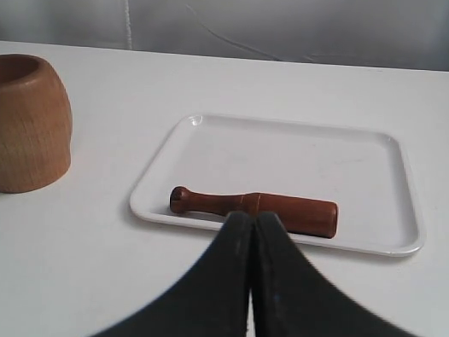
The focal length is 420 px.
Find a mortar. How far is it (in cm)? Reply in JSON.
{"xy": [19, 121], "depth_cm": 36.6}
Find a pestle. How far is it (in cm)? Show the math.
Position in the image: (301, 214)
Endpoints: (169, 199), (337, 221)
Apparent size = sqrt((337 - 169)^2 + (221 - 199)^2) = 169 px
Physical size: about 14.9 cm
Depth = focal length * physical size / apparent size = 420 * 14.9 / 169 = 37.0 cm
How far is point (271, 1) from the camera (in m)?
0.772
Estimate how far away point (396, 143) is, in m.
0.494
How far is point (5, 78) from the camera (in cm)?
40.6
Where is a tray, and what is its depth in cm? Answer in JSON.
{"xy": [298, 152], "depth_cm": 48.6}
